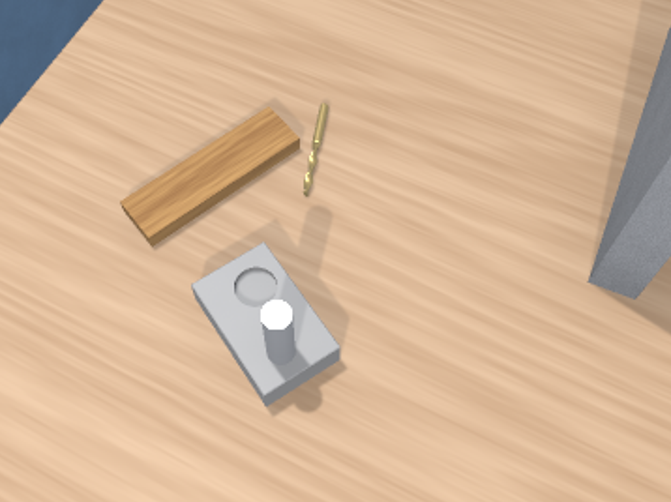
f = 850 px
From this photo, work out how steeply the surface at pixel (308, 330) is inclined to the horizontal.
0 deg
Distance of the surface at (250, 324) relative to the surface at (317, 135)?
4 inches
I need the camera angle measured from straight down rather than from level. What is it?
27 deg
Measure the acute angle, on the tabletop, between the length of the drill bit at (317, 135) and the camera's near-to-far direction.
8 deg
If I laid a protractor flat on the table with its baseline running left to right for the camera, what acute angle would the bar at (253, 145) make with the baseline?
39 deg
